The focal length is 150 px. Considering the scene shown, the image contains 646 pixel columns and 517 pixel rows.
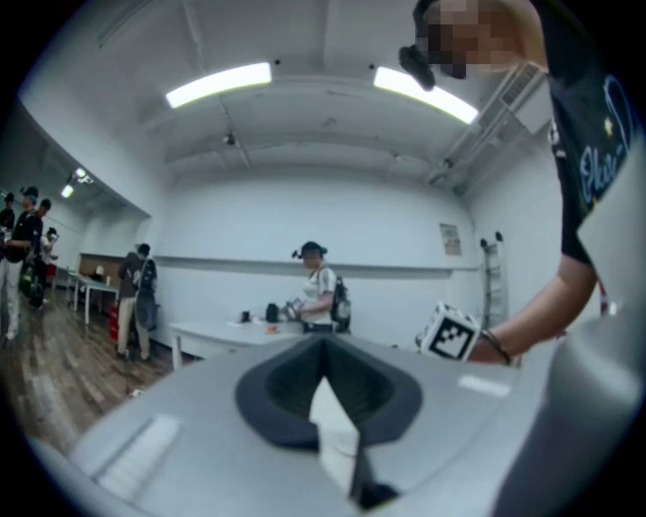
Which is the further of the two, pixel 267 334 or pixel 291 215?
pixel 291 215

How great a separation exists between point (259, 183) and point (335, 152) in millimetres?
1230

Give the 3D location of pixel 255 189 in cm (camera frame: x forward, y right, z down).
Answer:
(209.6, -101.1, -103.6)

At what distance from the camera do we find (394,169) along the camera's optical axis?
2.229 meters

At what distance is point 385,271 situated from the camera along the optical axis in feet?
6.540

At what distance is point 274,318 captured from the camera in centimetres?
158.3

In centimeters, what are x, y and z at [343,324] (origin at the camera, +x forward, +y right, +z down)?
(123.2, 17.1, 55.5)

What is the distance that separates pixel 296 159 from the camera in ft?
7.014

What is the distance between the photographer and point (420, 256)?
1988 mm

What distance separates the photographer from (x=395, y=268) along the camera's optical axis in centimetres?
201.4

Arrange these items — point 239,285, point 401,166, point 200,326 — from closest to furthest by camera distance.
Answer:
1. point 200,326
2. point 239,285
3. point 401,166

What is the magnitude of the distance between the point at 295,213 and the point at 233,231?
35.36 inches

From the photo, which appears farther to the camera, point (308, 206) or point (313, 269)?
point (308, 206)

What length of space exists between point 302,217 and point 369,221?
36.56 inches

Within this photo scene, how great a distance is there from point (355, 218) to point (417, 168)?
1.493 meters

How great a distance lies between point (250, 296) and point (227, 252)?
0.664 metres

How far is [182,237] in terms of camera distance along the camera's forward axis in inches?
73.36

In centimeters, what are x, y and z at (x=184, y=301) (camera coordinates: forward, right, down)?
(174.0, -200.3, 62.8)

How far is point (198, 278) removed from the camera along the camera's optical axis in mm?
1836

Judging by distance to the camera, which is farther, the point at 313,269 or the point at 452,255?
the point at 452,255

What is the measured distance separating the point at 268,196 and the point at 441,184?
3044mm

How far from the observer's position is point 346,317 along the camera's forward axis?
3.977 feet

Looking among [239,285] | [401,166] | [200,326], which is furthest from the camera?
[401,166]
